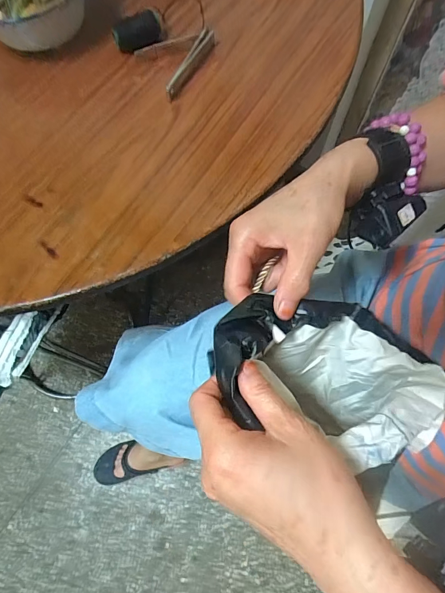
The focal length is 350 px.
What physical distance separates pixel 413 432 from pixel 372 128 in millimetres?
252

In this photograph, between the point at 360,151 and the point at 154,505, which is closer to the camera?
the point at 360,151

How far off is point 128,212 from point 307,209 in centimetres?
17.7

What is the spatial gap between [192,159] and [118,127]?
0.095 meters

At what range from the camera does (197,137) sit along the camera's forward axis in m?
0.378

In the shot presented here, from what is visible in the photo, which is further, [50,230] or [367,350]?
[50,230]

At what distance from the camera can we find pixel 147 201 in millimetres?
350

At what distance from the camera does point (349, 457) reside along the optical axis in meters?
0.238

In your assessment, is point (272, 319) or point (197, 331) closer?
point (272, 319)

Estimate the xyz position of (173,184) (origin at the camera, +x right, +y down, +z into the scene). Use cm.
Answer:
(-5.1, -11.3, 35.7)

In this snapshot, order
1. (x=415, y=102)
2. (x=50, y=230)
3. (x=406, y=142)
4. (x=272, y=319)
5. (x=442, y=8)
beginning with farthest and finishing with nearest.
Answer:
(x=415, y=102) → (x=442, y=8) → (x=50, y=230) → (x=406, y=142) → (x=272, y=319)

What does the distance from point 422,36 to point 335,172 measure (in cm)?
79.3

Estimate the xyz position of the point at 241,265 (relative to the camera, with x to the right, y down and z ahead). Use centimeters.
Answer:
(1.5, -2.4, 27.9)

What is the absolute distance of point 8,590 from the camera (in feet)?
2.768

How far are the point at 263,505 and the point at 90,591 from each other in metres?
0.986

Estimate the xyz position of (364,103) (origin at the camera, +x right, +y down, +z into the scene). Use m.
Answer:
(0.364, -0.496, 0.938)

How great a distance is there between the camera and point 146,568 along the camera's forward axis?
0.868m

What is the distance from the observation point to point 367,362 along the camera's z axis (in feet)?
0.972

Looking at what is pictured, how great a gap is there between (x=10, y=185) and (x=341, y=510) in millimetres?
403

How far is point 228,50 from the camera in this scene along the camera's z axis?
0.423 meters

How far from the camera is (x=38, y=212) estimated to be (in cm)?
34.1

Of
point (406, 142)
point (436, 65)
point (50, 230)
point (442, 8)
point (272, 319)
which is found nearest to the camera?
point (272, 319)

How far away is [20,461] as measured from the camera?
958mm
